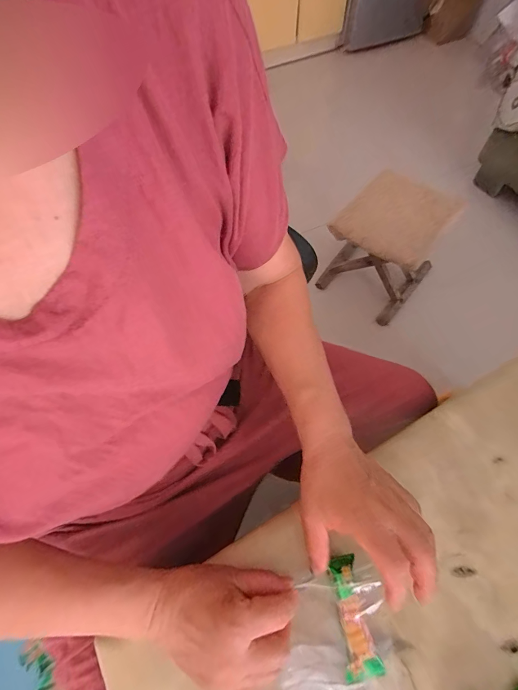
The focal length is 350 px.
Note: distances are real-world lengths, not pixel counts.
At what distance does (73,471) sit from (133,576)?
0.112m

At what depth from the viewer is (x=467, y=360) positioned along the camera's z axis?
1.408 meters

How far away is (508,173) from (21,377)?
1.563 meters

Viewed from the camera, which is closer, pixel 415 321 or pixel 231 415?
pixel 231 415

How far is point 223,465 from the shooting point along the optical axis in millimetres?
422

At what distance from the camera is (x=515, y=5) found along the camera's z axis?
148.6 centimetres

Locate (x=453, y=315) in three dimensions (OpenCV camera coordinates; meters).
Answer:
(0.815, -0.123, 1.470)

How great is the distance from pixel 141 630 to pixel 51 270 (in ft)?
0.916

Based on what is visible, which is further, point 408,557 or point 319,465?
point 319,465

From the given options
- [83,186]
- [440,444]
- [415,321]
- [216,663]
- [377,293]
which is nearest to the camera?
[83,186]

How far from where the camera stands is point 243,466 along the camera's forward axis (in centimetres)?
43.5

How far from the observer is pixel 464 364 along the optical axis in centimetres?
141.5

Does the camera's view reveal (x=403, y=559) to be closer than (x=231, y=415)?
Yes

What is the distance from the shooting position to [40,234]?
175mm

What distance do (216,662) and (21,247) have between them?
11.94 inches

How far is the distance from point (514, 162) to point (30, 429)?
1535mm

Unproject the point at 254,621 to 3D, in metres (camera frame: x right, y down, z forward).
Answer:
(-0.003, 0.205, 0.260)

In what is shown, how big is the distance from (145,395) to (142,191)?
5.49 inches

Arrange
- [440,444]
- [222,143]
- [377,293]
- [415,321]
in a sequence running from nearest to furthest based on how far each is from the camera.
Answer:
1. [222,143]
2. [440,444]
3. [377,293]
4. [415,321]

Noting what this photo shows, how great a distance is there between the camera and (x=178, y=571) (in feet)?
0.993

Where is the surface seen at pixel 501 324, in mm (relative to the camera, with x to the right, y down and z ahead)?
(902, -78, 1305)

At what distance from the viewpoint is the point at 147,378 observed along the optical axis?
9.70 inches

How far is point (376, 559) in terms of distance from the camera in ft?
0.866
